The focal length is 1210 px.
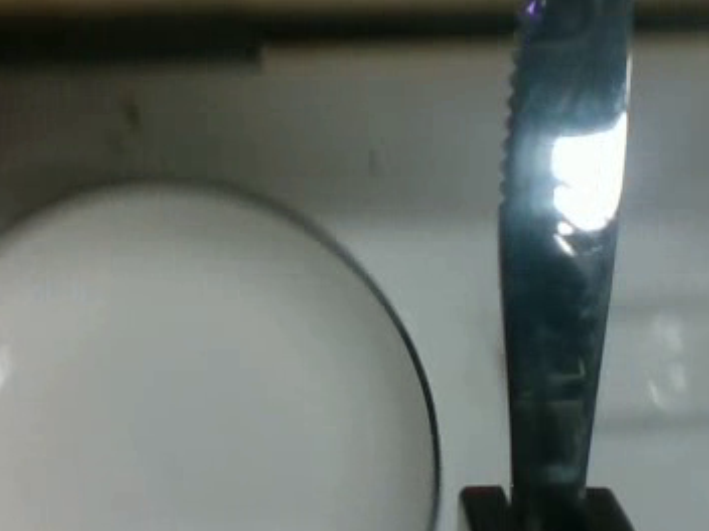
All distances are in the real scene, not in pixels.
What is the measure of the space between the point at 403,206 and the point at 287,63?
6.4 centimetres

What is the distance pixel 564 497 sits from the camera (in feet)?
0.559

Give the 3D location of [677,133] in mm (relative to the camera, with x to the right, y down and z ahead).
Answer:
(107, -43, 409)

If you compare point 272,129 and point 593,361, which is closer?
point 593,361

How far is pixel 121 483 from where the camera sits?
0.404 metres

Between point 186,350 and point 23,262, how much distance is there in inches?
2.37

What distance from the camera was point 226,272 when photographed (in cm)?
40.9

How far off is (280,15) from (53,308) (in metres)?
0.126

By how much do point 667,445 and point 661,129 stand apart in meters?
0.104

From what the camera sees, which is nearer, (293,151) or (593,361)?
(593,361)

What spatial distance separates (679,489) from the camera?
394 mm

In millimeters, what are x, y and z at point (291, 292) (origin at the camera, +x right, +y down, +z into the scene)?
(-21, 9, 407)

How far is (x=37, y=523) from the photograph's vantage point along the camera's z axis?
0.403 m

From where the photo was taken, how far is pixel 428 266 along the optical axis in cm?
41.0

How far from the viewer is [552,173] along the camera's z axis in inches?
6.69

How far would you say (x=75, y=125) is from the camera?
1.389 ft

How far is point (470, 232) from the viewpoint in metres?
0.410

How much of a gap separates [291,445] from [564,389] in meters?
0.241

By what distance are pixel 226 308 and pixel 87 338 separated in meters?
0.048

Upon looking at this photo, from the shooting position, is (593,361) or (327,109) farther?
(327,109)

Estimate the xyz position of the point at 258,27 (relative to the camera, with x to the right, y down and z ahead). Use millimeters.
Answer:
(-29, -71, 368)
